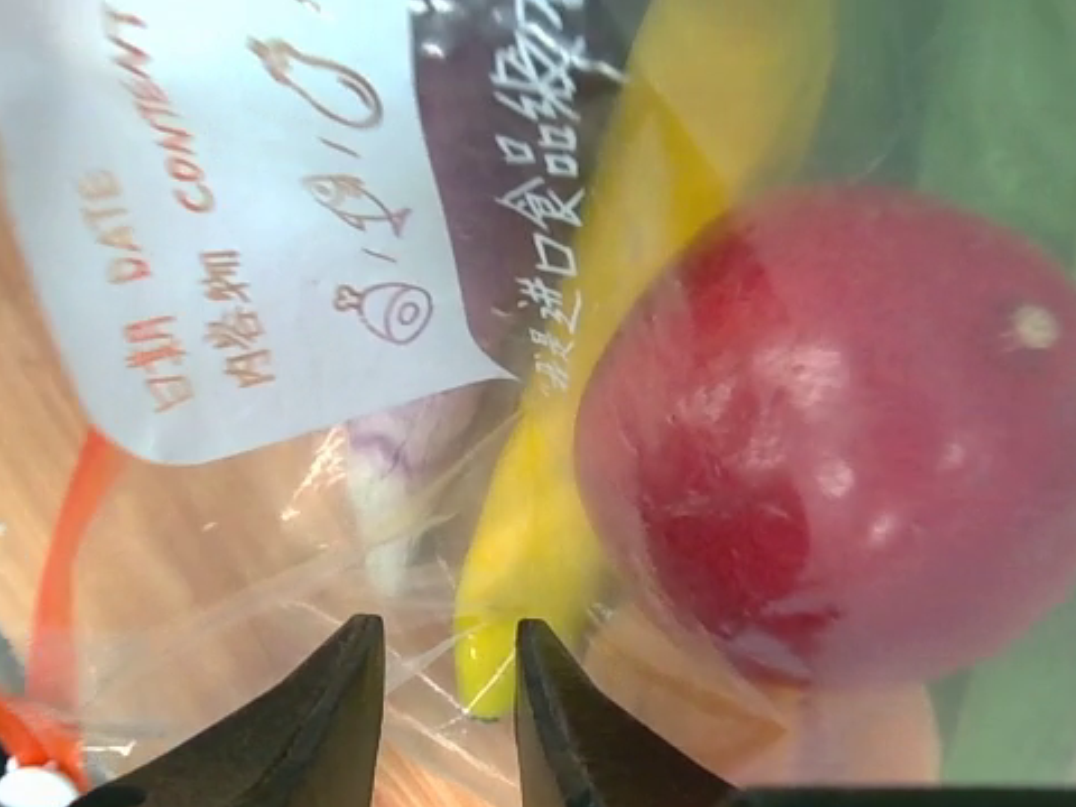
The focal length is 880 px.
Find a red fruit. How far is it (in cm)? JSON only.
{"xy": [846, 431], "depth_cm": 10.4}
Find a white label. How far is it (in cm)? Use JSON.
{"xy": [218, 182], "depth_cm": 9.8}
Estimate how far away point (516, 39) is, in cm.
7.9
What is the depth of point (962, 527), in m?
0.105
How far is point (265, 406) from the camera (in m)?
0.118
